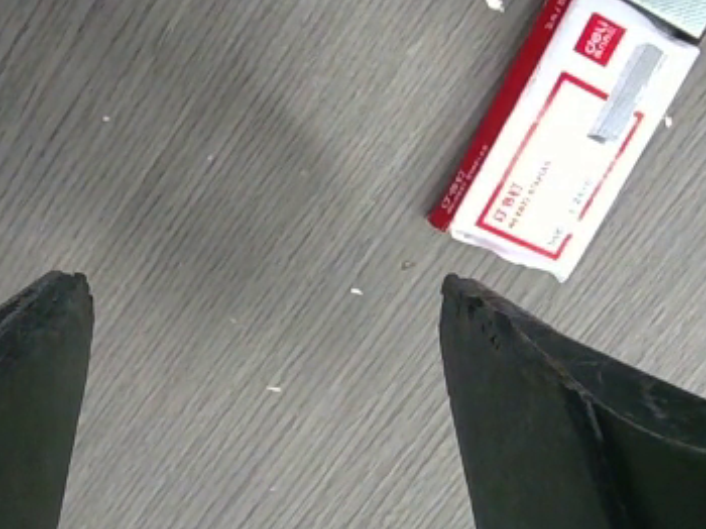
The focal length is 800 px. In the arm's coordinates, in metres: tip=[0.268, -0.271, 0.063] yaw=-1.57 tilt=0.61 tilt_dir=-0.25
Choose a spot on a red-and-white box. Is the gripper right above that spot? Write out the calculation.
Red-and-white box: pixel (598, 73)
Spot straight below the gripper: (230, 213)
Gap right in the image ≈ 0.087 m
Gap up in the image ≈ 0.034 m
Image right, in the arm's axes = (cos(yaw), sin(yaw)) = (cos(-1.57), sin(-1.57)) = (0.001, -1.000)
Image up, in the arm's axes = (-sin(yaw), cos(yaw)) = (1.000, 0.001)
Move = gap right × image right + gap up × image up = 0.087 × (0.001, -1.000) + 0.034 × (1.000, 0.001) = (0.034, -0.087) m
New position = tip + move = (0.268, -0.271) + (0.034, -0.087) = (0.302, -0.358) m
Length of the move = √(0.034² + (-0.087)²) = 0.093 m
Lined up (within 0.02 m)? 0.093 ≥ 0.02, so no
